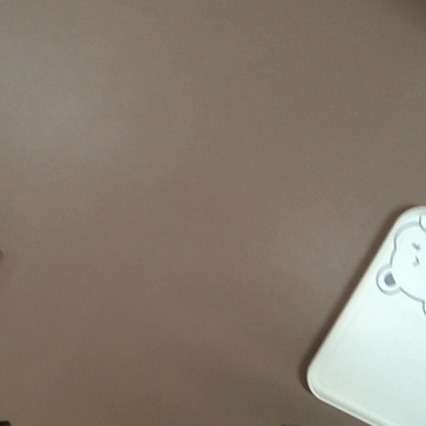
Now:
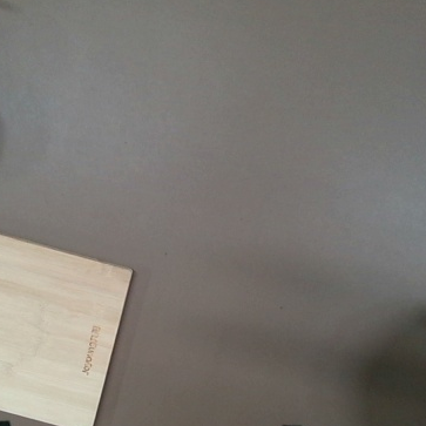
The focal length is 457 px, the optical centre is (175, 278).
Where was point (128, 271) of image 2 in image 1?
out of view
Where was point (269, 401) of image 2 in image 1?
[117, 423]
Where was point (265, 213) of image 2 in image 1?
[152, 223]
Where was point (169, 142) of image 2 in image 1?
[65, 124]
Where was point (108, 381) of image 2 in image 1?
out of view
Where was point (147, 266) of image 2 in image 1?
[15, 251]
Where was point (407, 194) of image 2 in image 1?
[300, 238]
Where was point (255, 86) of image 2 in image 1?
[167, 89]
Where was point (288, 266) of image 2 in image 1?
[164, 285]
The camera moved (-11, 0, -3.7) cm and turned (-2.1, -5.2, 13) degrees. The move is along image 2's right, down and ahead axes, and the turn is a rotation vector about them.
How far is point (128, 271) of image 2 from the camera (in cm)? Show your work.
Match in image 1: out of view, so can't triangulate
Depth: about 58.1 cm
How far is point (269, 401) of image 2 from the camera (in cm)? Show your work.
Match in image 1: (117, 423)
Lens distortion: small
Without the rotation = (117, 423) rotated by (2.1, 5.2, -13) degrees = (190, 409)
Shift in x = 190 - 269 = -79 px
Pixels from centre = 190 - 175 = 15 px
Depth = (focal length * move right - pixels from centre * move ahead) / shift = (457 * (-11) - 15 * (-3.7)) / (-79) = (-5027 - (-55.5)) / (-79) = -4971.5 / (-79) = 62.9 cm
